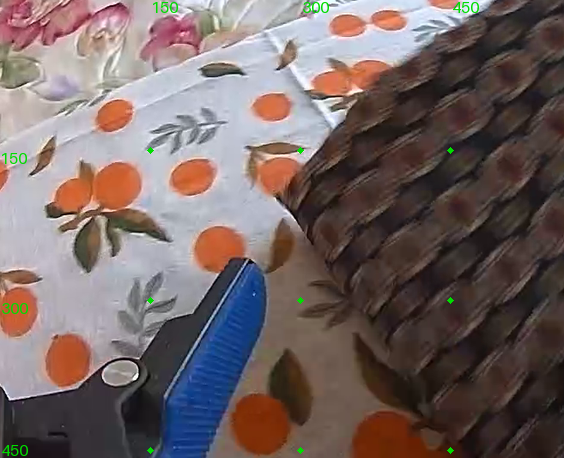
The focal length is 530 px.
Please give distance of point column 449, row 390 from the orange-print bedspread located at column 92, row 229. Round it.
0.15 m
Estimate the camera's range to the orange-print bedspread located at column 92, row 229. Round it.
0.22 m
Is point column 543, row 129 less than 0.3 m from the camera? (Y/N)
Y
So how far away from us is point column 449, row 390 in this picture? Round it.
0.15 m
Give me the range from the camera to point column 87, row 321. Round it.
0.19 m
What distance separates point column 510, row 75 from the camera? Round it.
0.15 m
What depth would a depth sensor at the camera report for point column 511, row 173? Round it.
0.15 m
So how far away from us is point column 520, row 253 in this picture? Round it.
0.15 m
